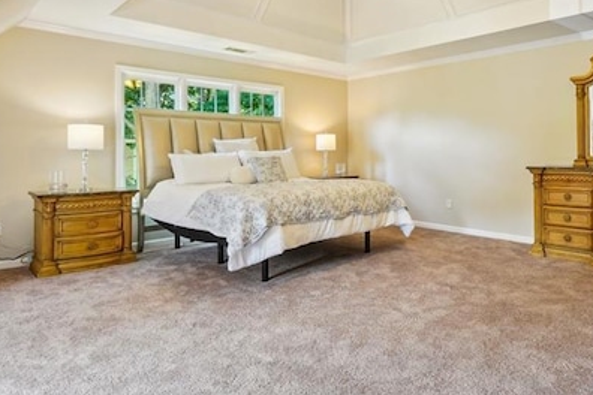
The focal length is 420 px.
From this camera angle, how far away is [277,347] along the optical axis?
2479mm

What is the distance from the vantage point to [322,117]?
6794mm

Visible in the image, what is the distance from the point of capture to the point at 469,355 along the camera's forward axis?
2.23 meters

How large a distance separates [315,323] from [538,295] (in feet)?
5.75

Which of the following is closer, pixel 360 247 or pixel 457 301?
pixel 457 301

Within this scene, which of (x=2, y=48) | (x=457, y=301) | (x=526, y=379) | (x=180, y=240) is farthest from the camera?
(x=180, y=240)

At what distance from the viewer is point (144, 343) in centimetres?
264

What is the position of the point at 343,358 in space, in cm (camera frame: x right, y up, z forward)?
(27, -86, 230)

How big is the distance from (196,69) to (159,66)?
464 millimetres

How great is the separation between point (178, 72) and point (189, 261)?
240cm

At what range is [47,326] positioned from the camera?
116 inches

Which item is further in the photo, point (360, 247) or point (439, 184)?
point (439, 184)

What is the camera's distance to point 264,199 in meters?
3.55

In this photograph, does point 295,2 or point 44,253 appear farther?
point 295,2

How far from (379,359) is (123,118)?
4.13 m

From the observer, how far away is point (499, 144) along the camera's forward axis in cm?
508

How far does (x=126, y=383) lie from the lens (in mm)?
2184

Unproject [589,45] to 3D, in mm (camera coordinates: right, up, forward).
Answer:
(3281, 1700, 4171)

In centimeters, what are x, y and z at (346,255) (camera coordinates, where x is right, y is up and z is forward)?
(57, -61, 457)

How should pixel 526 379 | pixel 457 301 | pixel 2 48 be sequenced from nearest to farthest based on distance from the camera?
pixel 526 379, pixel 457 301, pixel 2 48

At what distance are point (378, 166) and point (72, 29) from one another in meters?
4.45

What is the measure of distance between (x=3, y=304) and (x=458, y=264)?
3785 mm

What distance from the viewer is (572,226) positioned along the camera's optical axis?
399cm
